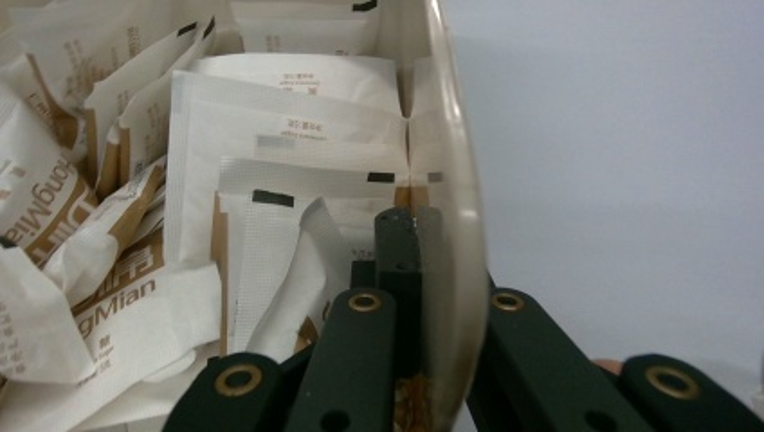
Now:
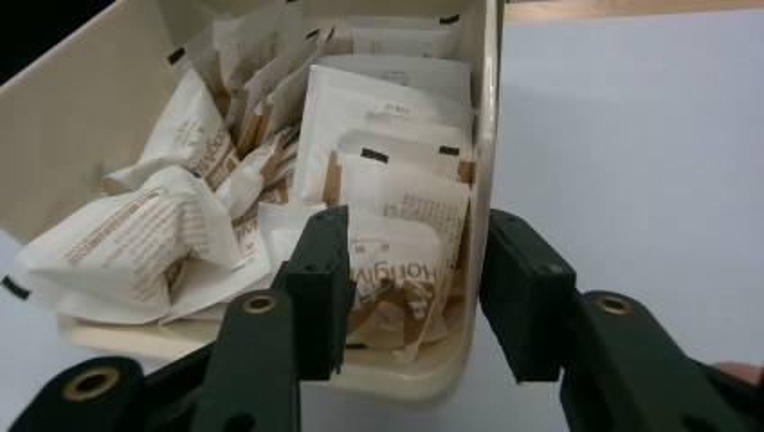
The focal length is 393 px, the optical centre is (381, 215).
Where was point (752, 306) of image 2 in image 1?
[697, 257]
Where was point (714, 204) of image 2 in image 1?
[659, 155]
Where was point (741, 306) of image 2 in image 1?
[687, 258]
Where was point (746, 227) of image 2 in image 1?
[690, 177]
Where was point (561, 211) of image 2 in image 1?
[510, 171]
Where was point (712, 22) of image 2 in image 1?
out of view
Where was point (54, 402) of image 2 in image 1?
on the gripper
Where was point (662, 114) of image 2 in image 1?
[607, 65]
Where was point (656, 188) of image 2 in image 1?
[604, 141]
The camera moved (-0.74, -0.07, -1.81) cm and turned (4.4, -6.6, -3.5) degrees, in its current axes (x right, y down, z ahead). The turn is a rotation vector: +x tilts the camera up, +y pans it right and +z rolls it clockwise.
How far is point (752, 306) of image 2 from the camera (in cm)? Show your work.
In image 1: (697, 257)
Lens distortion: small
Without the rotation = (697, 257) rotated by (-4.4, 6.6, 3.5) degrees = (780, 318)
Parallax in x = 780 - 752 = 28 px
Pixels from centre = 780 - 381 = 399 px
Depth = (focal length * move right - pixels from centre * move ahead) / parallax = (393 * (-0.74) - 399 * (-1.81)) / 28 = (-290.82 - (-722.19)) / 28 = 431.37 / 28 = 15.4 cm
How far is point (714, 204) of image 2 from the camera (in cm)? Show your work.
In image 1: (659, 155)
Lens distortion: small
Without the rotation = (659, 155) rotated by (-4.4, 6.6, 3.5) degrees = (733, 201)
Parallax in x = 733 - 714 = 19 px
Pixels from centre = 733 - 381 = 352 px
Depth = (focal length * move right - pixels from centre * move ahead) / parallax = (393 * (-0.74) - 352 * (-1.81)) / 19 = (-290.82 - (-637.12)) / 19 = 346.3 / 19 = 18.2 cm
